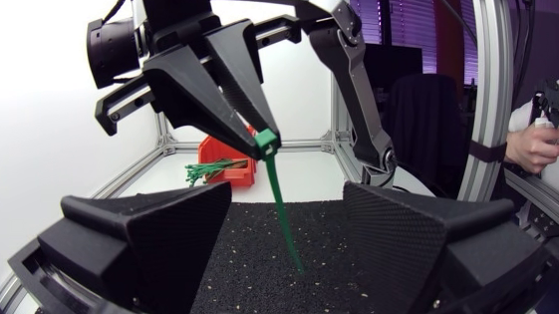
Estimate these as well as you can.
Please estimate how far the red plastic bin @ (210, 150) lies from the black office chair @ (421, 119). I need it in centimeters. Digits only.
96.5

